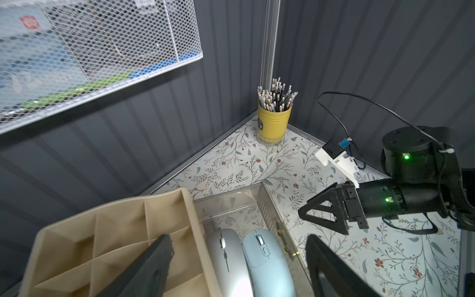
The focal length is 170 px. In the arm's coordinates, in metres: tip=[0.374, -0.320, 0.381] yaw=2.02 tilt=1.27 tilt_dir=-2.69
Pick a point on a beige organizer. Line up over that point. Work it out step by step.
Beige organizer: pixel (86, 248)
Going straight down, the gripper lands: below the picture
Offset right in the picture: about -0.194 m
Offset up in the picture: about 0.036 m
Picture right, in the arm's axes = (cos(yaw), sin(yaw)) = (cos(2.02), sin(2.02)) = (-0.434, 0.901)
Picture up, in the arm's axes = (-sin(yaw), cos(yaw)) = (-0.901, -0.434)
Move = offset right * picture right + offset up * picture up = -0.194 * (-0.434, 0.901) + 0.036 * (-0.901, -0.434) = (0.052, -0.190) m
Target = tip + move = (0.374, -0.320) + (0.052, -0.190) = (0.426, -0.510) m
Length of the move = sqrt(0.052^2 + (-0.190)^2) = 0.197 m
Lined up before the move (within 0.02 m)? 0.197 >= 0.02, so no
